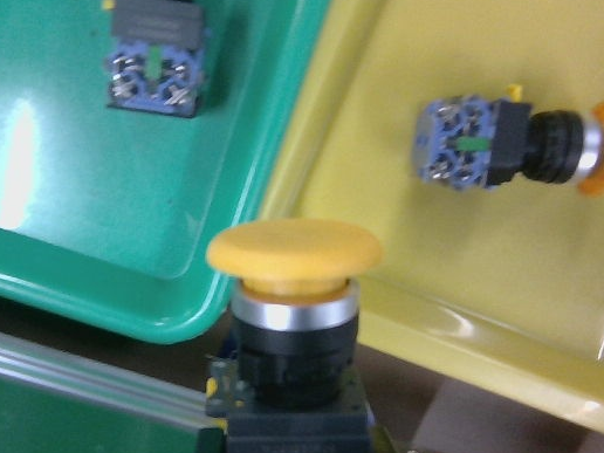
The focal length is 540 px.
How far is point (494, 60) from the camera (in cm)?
23.0
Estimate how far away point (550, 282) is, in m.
0.255
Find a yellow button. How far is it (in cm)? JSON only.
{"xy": [286, 256], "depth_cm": 12.5}
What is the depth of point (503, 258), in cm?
25.2
